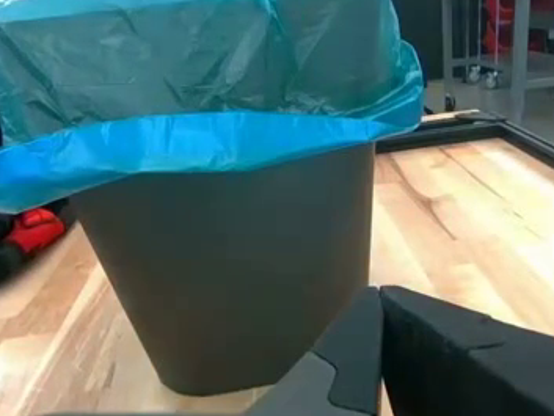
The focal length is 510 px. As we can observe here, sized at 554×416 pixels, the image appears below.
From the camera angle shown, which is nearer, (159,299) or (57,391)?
(159,299)

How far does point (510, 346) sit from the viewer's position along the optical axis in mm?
60

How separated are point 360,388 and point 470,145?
724mm

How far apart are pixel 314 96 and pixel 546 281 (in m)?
0.263

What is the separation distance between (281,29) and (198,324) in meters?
0.176

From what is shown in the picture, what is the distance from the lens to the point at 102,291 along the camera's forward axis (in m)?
0.494

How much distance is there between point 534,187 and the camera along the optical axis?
1.822 ft

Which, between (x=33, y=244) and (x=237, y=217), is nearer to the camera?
(x=237, y=217)

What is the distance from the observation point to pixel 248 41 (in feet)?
0.839

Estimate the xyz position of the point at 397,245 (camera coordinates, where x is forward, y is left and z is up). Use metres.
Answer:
(0.485, -0.119, -0.037)

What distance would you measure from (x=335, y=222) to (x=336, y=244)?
0.051ft

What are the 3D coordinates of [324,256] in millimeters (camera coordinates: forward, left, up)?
(299, -29, -29)

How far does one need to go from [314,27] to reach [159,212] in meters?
0.125

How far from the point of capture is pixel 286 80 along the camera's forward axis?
26.6cm

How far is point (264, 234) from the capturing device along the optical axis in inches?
11.03

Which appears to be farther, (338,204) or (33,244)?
(33,244)

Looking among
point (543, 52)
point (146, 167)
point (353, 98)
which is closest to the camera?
point (146, 167)

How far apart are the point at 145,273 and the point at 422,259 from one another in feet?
0.853

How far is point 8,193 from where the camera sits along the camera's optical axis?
0.796 feet

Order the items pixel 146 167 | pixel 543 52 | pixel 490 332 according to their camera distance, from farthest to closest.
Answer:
pixel 543 52 → pixel 146 167 → pixel 490 332

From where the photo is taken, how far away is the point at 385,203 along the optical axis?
582 mm

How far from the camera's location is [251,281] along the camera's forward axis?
29.5 centimetres

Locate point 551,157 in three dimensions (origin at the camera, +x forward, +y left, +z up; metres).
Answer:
(0.618, -0.353, 0.065)
